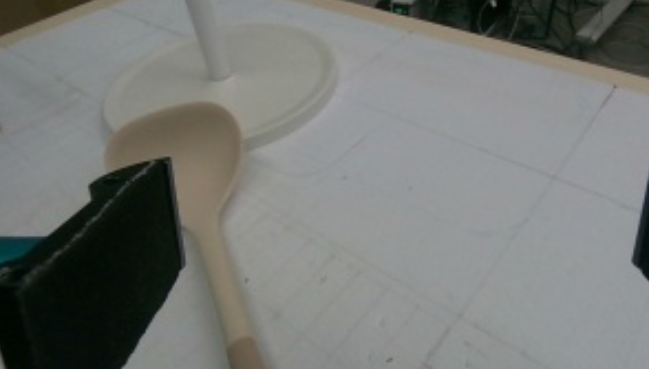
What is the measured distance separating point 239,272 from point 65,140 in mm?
230

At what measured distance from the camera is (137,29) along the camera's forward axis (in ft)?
1.88

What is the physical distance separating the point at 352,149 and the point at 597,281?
18.0 cm

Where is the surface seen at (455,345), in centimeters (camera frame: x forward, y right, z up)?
(23.2, 6.4, -7.7)

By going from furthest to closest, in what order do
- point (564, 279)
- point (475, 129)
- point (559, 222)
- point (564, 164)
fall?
point (475, 129), point (564, 164), point (559, 222), point (564, 279)

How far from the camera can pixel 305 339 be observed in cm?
24.8

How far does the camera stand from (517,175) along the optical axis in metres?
0.31

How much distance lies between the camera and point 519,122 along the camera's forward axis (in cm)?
34.8

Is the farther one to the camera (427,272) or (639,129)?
(639,129)

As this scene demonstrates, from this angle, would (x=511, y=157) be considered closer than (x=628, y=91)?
Yes

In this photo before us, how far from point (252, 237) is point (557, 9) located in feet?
5.99

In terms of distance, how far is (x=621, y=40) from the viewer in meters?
1.55

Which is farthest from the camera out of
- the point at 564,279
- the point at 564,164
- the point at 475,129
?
the point at 475,129

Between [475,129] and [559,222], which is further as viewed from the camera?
[475,129]

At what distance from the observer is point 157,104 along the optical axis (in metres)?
0.42

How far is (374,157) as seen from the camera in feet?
1.12

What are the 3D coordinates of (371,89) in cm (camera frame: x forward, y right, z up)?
(40.9, 4.2, 8.2)

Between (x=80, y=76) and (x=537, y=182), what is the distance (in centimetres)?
44.7

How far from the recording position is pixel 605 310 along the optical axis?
232 millimetres

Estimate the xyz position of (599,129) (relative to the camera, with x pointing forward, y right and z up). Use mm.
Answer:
(329, 197, 39)

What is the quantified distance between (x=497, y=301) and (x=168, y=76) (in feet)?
1.15

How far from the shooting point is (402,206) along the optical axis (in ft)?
1.00

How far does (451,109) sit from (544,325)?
19.0cm
